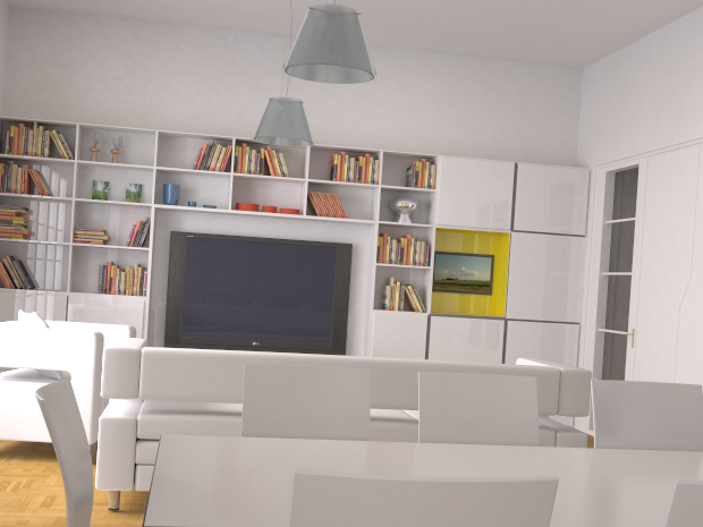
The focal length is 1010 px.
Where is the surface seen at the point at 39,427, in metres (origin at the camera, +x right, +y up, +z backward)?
(-1.96, -1.04, -6.36)

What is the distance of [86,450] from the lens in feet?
9.38

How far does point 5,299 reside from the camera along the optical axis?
8694 mm

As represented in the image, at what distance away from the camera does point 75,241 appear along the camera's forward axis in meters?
8.85

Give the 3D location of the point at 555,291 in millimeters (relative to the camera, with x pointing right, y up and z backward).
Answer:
(1927, -269, -9450)

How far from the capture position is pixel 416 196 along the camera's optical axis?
31.4 feet

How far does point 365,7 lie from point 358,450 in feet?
19.0

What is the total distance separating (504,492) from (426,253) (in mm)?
7596

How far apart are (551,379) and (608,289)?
408 cm

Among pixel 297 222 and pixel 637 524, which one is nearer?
pixel 637 524

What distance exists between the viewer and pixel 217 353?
519 centimetres

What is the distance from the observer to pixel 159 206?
8.91 meters

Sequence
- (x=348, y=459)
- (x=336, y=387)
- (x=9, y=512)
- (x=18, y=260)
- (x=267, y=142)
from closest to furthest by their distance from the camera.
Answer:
1. (x=348, y=459)
2. (x=336, y=387)
3. (x=9, y=512)
4. (x=267, y=142)
5. (x=18, y=260)

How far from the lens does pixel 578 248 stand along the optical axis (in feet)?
31.1

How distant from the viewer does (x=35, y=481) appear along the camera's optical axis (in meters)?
5.80

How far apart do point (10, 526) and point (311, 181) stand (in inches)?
196

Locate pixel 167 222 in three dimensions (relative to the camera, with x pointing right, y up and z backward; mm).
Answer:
(-1666, 367, -9195)

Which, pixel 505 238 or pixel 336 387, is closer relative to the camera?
pixel 336 387

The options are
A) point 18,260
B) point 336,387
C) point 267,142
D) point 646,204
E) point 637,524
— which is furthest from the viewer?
point 18,260

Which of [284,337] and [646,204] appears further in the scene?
[284,337]

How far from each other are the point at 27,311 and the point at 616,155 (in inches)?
210

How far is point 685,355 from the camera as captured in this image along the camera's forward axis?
7.42 metres

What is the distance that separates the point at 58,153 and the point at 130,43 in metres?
1.20
